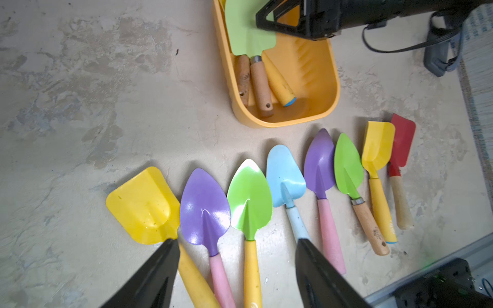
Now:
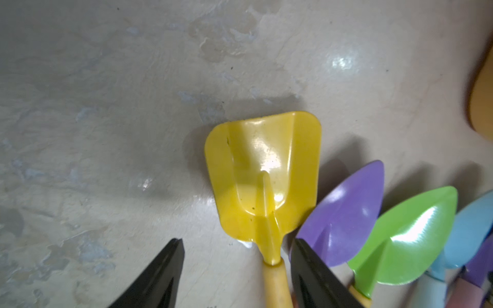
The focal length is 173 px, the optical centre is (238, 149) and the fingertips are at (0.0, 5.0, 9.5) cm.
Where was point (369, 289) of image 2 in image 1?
[250, 236]
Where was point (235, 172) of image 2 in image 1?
[133, 209]
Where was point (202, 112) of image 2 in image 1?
[105, 190]
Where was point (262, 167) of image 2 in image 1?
[146, 200]
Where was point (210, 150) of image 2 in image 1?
[111, 206]
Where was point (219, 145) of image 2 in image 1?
[115, 202]
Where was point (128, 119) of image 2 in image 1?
[70, 212]
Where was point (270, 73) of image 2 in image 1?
[131, 158]
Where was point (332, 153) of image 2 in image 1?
[184, 174]
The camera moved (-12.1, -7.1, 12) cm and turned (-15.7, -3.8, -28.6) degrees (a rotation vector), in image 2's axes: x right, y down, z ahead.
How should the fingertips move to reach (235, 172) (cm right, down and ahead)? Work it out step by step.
Match in image 1: (133, 209)
Lens distortion: small
With the camera's turn undone = (133, 209) rotated by (15.7, 3.8, 28.6) degrees = (146, 109)
Shift in x = 146 - 235 = -89 px
Pixels from centre = 146 - 238 = -92 px
Depth = (focal length * move right - pixels from centre * move ahead) / shift = (173 * (-12.1) - (-92) * 12) / (-89) = (-2093.3 - (-1104)) / (-89) = -989.3 / (-89) = 11.1 cm
Right of the camera = (x - centre x) * depth / focal length = (235 - 238) * 11.1 / 173 = -0.2 cm
Down from the camera = (y - centre y) * depth / focal length = (172 - 149) * 11.1 / 173 = 1.5 cm
Offset = (right, down, depth) - fingertips = (-0.2, 1.5, 11.1) - (0.0, 5.0, 9.5) = (-0.2, -3.5, 1.6) cm
Would closing now pinch that exact spot? no
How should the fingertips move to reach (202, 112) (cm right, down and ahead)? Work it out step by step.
Match in image 1: (105, 190)
Lens distortion: small
With the camera's turn undone = (105, 190) rotated by (15.7, 3.8, 28.6) degrees = (127, 79)
Shift in x = 127 - 202 = -75 px
Pixels from centre = 127 - 238 = -111 px
Depth = (focal length * move right - pixels from centre * move ahead) / shift = (173 * (-12.1) - (-111) * 12) / (-75) = (-2093.3 - (-1332)) / (-75) = -761.3 / (-75) = 10.2 cm
Right of the camera: about -2.1 cm
Down from the camera: about -2.0 cm
Offset = (right, down, depth) - fingertips = (-2.1, -2.0, 10.2) - (0.0, 5.0, 9.5) = (-2.1, -7.0, 0.7) cm
Would closing now pinch that exact spot? no
